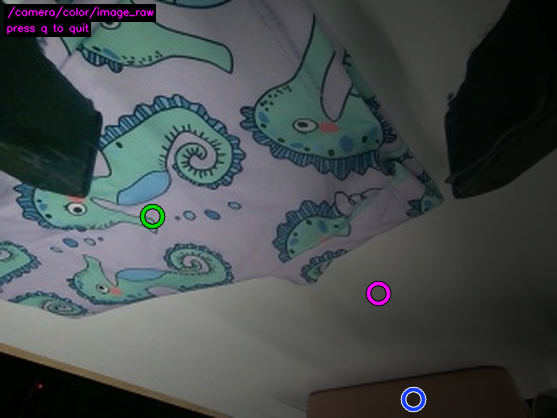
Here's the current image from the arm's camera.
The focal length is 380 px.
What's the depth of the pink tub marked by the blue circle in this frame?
It's 39.1 cm away.
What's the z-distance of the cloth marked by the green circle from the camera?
20.0 cm or so.
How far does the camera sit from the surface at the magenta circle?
Roughly 27.8 cm.
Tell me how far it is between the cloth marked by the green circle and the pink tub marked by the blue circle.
I'd say 34.6 cm.
